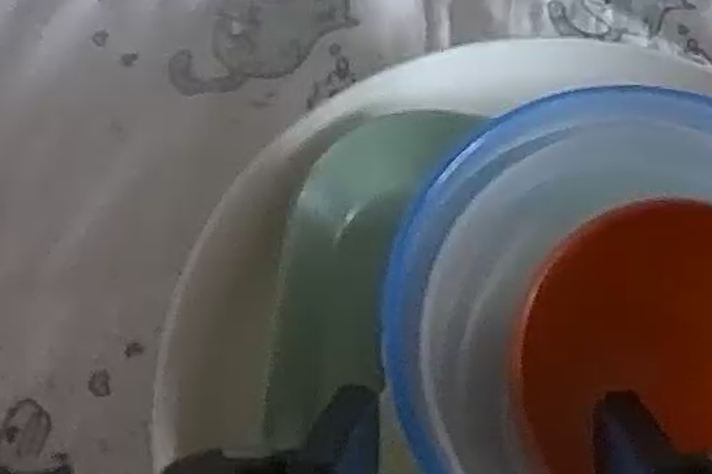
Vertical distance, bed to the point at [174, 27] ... 0.0 inches.
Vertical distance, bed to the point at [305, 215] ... 0.7 inches.
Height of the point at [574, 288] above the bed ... 2.2 inches.
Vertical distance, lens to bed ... 7.8 inches.
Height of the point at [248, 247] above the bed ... 0.7 inches.
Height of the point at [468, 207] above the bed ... 2.1 inches.
